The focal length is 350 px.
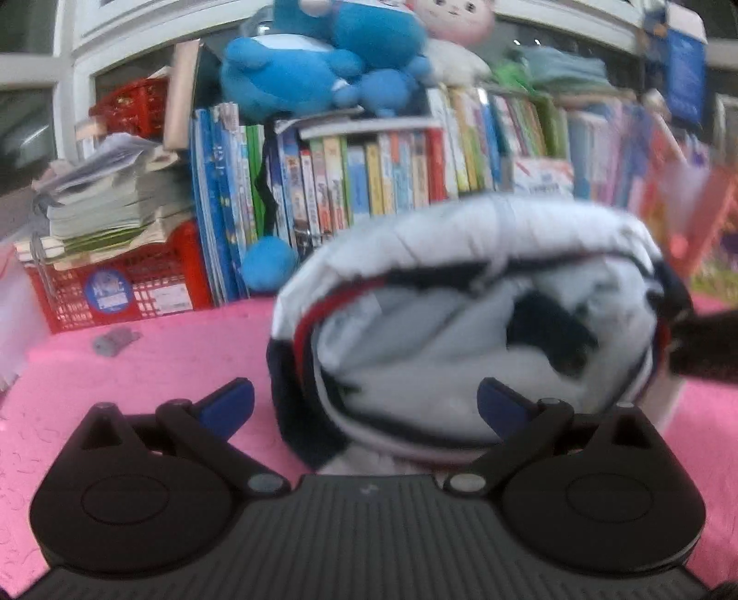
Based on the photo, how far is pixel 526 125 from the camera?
0.462 meters

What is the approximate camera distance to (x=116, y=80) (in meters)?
0.476

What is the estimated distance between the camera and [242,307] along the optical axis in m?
0.459

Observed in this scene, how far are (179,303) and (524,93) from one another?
61.9 cm

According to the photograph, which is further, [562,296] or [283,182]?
[283,182]

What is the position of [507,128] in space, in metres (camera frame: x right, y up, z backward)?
(0.218, 0.269, -0.466)

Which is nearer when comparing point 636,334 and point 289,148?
point 636,334

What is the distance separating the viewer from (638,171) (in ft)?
1.501

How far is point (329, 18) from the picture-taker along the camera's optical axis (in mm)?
350

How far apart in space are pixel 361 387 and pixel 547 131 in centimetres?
53.0

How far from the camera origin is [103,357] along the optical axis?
14.24 inches

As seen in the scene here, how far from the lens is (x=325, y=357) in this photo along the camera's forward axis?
0.596 feet

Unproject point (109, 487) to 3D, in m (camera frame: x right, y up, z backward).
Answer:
(-0.051, -0.037, -0.046)

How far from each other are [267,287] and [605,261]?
0.374 meters

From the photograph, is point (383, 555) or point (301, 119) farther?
point (301, 119)

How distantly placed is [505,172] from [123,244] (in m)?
0.545

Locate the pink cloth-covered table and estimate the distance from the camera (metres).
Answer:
[152, 369], 0.341 metres

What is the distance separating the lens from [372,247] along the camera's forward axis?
0.176 metres
